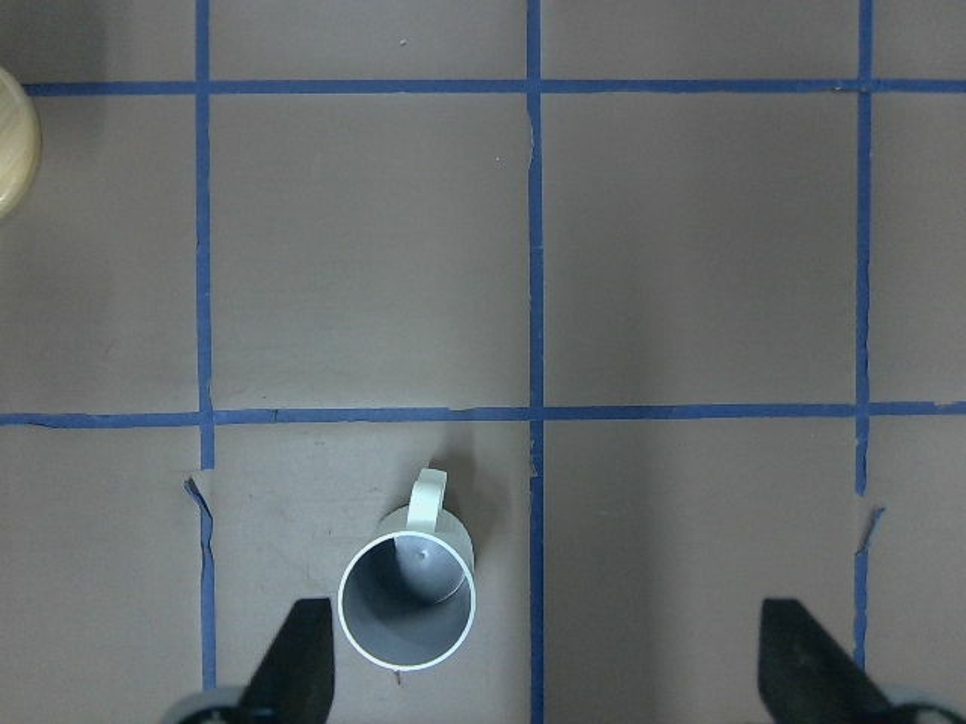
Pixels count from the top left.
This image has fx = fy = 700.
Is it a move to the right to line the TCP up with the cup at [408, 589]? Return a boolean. false
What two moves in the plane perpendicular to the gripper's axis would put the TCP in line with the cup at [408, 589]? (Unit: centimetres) 7.2 left and 14.5 down
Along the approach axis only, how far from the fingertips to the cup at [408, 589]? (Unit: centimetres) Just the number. 33.5
